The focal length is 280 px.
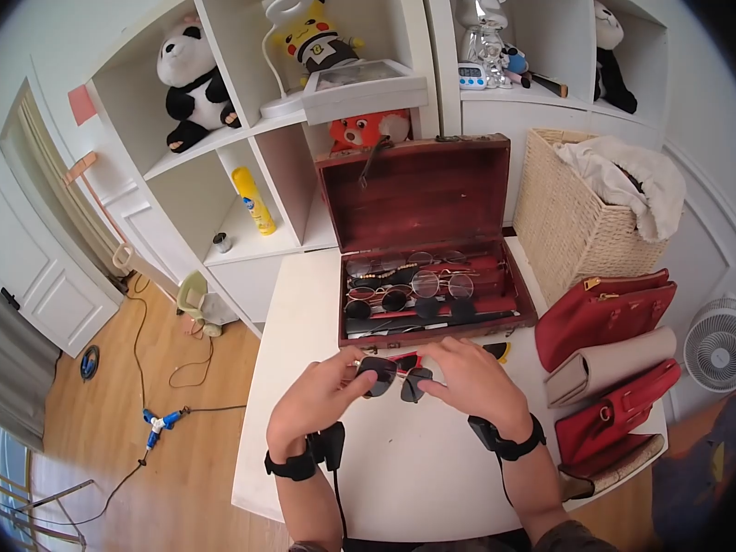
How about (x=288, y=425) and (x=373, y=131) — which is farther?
(x=373, y=131)

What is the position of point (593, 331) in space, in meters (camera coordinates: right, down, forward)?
(0.369, 0.089, 0.340)

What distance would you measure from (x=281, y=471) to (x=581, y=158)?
23.63 inches

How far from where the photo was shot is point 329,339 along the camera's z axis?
60.7 cm

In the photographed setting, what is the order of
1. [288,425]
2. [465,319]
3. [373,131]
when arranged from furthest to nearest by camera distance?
[373,131], [465,319], [288,425]

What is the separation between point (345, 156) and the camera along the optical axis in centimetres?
45.9

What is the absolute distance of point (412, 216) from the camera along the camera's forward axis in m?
0.633

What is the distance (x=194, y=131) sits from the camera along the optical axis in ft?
1.695

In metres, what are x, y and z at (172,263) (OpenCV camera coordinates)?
(-1.216, -0.079, 1.446)

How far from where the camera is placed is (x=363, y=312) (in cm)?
55.0

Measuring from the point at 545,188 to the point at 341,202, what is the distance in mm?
443

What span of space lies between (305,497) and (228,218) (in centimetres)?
85.8

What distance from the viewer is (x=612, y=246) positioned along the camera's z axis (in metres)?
0.343

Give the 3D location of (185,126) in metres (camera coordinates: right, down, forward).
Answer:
(-0.431, -0.361, 0.496)

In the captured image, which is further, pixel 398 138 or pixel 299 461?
pixel 398 138

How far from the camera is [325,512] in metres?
0.268

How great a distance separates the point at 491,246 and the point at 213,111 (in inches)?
26.90

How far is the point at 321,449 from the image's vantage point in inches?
11.53

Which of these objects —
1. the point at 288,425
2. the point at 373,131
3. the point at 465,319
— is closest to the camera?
the point at 288,425

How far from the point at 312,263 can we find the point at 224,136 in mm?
401

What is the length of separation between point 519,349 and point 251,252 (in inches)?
29.27

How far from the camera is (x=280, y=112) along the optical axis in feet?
1.578
